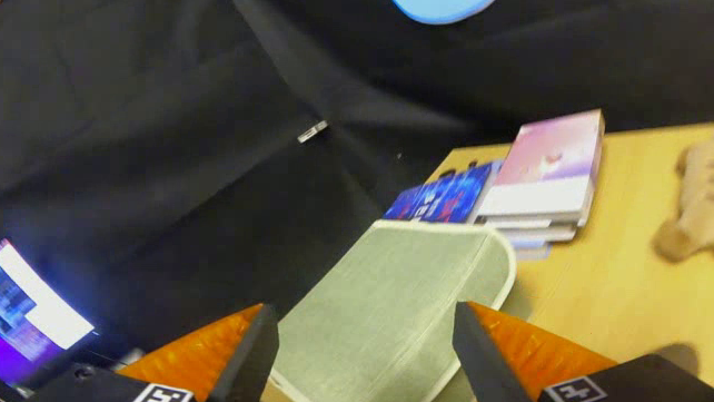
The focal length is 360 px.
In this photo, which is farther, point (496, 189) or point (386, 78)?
point (386, 78)

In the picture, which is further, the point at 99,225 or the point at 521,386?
the point at 99,225

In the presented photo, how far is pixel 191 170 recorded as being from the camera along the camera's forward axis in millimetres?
1016

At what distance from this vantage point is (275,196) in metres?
1.107

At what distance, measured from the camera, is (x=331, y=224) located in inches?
45.96

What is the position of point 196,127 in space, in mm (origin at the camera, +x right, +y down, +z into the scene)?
(-495, -245, 1022)

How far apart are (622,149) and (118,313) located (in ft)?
4.434

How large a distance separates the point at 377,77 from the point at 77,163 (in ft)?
3.108

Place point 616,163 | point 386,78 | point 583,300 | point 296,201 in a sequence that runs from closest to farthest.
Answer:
point 583,300, point 616,163, point 386,78, point 296,201

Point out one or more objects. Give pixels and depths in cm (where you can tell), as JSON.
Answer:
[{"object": "blue book", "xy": [443, 195], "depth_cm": 66.9}, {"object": "lit screen", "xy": [16, 314]}, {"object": "tan plush toy", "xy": [713, 192]}, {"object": "storage box", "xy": [392, 278]}]

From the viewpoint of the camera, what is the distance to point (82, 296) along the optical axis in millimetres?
842

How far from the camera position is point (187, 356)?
0.103m

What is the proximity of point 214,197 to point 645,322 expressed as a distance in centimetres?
106.9

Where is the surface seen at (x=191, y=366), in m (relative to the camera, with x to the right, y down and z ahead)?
(-0.052, 0.062, 0.097)

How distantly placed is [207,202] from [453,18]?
0.871 m

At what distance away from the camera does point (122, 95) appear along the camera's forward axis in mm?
918

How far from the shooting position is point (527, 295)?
1.467 feet

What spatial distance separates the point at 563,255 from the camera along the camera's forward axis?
458mm
